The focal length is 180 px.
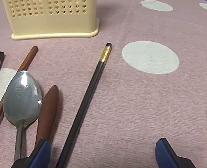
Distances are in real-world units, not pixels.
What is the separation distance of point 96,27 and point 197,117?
185 mm

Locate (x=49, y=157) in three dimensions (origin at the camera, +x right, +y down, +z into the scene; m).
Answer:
(-0.035, 0.047, 0.108)

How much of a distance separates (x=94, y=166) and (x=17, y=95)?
91mm

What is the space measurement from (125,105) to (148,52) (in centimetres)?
9.4

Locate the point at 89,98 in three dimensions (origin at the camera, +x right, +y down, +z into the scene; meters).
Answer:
(-0.012, 0.013, 0.165)

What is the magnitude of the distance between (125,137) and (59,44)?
0.155 metres

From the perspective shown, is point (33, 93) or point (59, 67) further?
point (59, 67)

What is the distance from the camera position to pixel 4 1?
208mm

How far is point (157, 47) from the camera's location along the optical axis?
0.234 meters

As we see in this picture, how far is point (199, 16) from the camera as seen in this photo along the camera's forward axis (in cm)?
33.5

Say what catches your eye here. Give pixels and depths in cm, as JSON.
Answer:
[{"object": "pink polka-dot cloth", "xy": [161, 86], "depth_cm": 18.0}]

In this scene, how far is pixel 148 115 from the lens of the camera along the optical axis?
0.154 m

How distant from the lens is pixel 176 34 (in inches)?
10.43

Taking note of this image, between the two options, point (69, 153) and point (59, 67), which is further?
point (59, 67)

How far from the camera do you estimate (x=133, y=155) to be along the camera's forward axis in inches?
5.01

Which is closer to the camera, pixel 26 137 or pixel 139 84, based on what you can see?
pixel 26 137

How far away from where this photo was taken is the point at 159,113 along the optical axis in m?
0.156

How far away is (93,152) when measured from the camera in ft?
0.423
